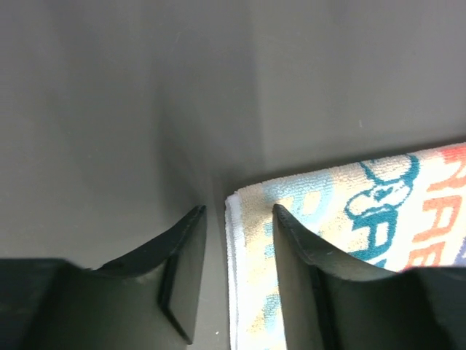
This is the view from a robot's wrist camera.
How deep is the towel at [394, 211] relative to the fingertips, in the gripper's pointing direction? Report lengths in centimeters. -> 2.4
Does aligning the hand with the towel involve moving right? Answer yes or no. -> Yes.
